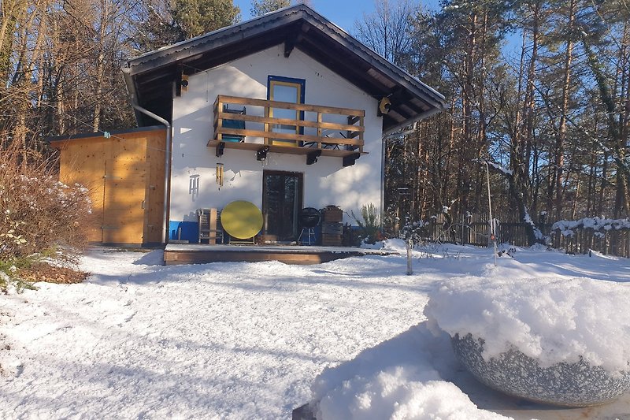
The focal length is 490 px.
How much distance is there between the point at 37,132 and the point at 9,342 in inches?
609

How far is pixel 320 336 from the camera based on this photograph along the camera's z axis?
5125mm

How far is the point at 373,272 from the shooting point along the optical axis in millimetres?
9336

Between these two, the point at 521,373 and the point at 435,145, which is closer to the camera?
the point at 521,373

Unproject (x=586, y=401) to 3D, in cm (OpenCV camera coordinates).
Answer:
(97, 69, 176)

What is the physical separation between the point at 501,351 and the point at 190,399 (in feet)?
8.46

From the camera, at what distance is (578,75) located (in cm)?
1995

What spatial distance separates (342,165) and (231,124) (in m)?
3.29

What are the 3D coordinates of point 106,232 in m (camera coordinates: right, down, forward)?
(-5.42, 0.59, 12.77)

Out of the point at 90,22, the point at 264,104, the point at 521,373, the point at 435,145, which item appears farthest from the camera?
the point at 435,145

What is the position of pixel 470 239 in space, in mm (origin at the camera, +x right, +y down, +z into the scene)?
(5666, 1090, 17875)

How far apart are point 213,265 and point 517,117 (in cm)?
1942

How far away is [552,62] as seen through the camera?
70.2ft

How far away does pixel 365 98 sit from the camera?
45.8ft

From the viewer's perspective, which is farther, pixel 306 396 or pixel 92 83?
pixel 92 83

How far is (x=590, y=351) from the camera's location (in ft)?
5.57

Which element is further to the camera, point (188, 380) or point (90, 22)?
point (90, 22)

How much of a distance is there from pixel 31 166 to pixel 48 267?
1505 mm

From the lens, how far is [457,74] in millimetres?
24531

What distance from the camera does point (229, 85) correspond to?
1298 centimetres

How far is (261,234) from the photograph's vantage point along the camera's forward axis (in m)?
13.3

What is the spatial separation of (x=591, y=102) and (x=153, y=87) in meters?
17.3

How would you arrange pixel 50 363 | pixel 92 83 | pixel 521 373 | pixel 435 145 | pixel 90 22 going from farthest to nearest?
pixel 435 145, pixel 92 83, pixel 90 22, pixel 50 363, pixel 521 373
